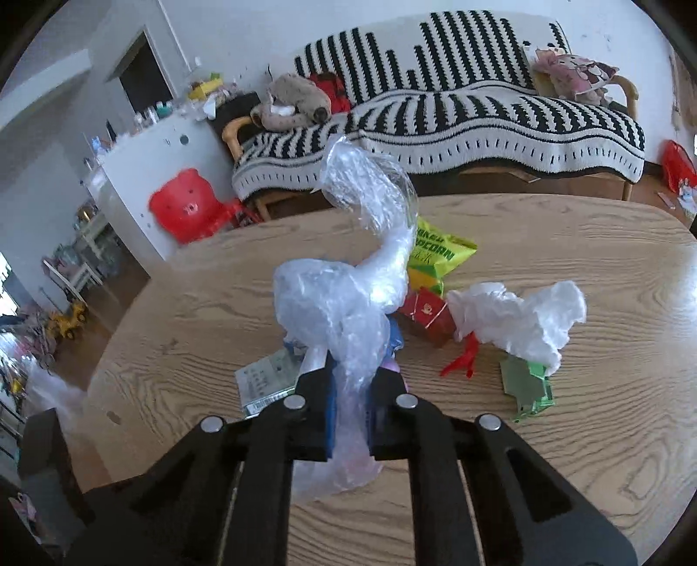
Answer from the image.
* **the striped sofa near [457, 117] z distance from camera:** 63.5 cm
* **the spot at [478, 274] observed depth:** 25.5 cm
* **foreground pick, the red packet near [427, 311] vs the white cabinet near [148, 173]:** the red packet
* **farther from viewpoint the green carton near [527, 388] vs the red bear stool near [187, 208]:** the red bear stool
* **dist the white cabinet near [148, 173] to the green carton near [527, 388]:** 152.5 cm
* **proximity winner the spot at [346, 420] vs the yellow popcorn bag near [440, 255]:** the spot at [346, 420]
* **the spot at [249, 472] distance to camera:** 4.6 cm
